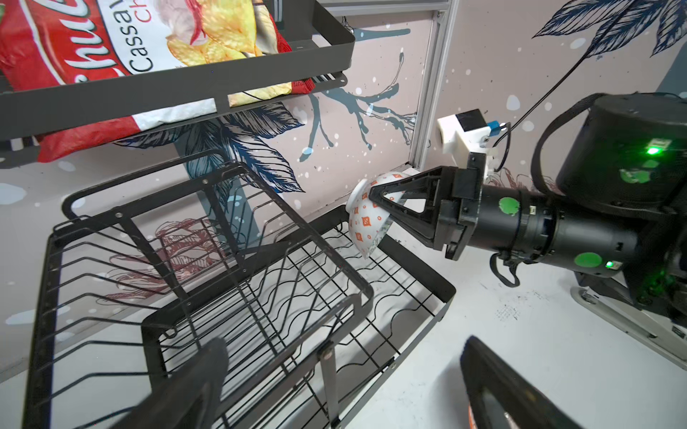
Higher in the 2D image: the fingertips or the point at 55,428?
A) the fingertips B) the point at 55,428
A
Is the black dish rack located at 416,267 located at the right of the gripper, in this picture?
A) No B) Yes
B
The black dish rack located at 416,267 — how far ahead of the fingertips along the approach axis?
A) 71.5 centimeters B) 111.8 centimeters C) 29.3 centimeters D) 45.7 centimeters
C
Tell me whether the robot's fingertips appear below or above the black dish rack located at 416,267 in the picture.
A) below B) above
A
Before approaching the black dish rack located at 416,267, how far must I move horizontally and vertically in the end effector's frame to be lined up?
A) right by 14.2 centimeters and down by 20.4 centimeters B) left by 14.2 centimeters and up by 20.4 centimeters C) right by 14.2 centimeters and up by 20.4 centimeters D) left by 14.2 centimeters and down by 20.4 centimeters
A
